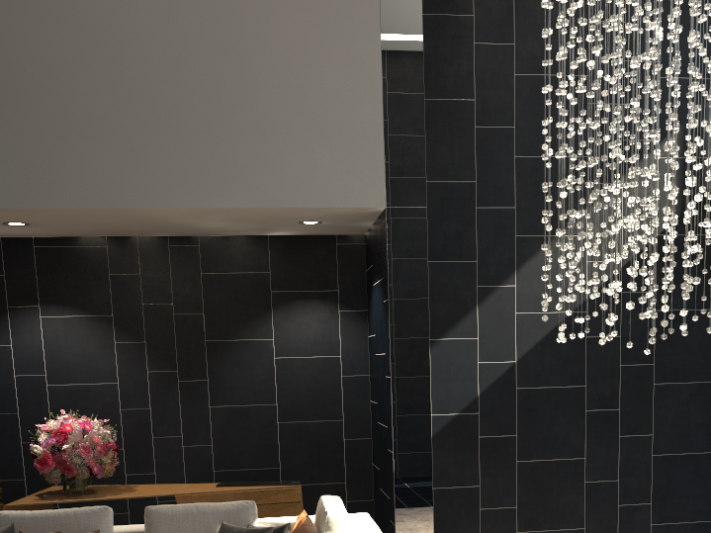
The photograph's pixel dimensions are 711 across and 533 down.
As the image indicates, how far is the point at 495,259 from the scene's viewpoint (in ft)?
21.4

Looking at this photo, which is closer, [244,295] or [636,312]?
[636,312]

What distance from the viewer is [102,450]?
21.8 ft

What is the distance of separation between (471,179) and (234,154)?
1684 mm

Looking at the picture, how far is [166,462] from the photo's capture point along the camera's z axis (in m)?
7.34

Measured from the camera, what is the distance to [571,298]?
513 centimetres

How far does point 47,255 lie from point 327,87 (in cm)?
276

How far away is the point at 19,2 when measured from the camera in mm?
6345

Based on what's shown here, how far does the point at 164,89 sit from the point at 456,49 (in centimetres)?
205

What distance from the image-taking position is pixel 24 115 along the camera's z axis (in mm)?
6267

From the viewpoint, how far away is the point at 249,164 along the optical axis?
6389 millimetres

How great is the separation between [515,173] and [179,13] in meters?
2.53

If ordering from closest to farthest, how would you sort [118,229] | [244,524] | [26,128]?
[244,524] → [26,128] → [118,229]

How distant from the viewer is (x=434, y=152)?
21.4 feet

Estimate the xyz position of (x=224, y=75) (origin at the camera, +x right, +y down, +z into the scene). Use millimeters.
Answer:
(-880, -1240, 6436)

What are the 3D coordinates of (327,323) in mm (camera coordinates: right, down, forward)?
(-243, 495, 7617)

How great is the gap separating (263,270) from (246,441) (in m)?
1.48

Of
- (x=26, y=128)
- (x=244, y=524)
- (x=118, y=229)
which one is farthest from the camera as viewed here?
(x=118, y=229)

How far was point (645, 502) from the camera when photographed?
6.43 meters

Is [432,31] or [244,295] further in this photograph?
[244,295]

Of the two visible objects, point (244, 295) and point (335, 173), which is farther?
point (244, 295)

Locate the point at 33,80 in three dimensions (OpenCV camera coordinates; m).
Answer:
(-2.12, -1.16, 6.30)

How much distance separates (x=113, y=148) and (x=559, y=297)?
319 centimetres
